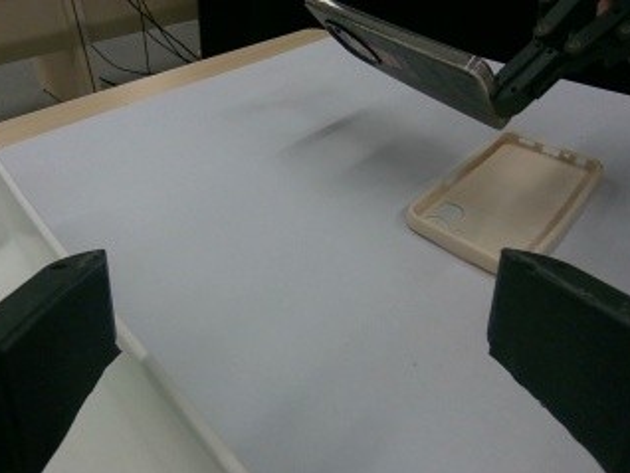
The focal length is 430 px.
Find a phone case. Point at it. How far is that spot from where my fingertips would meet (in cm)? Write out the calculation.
Where the fingertips would meet: pixel (303, 266), depth ≈ 11.4 cm
Phone case: pixel (508, 202), depth ≈ 31.3 cm
Forward = object depth − fingertip depth = 31.3 − 11.4 = 19.9 cm
Right of the fingertips ≈ 16.7 cm
Down from the fingertips ≈ -3.3 cm
Straight-line distance = √(forward² + right² + down²) = √(19.9² + 16.7² + (-3.3)²) = 26.2 cm
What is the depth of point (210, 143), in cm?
37.2
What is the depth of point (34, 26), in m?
1.434
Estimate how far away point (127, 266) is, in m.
0.260
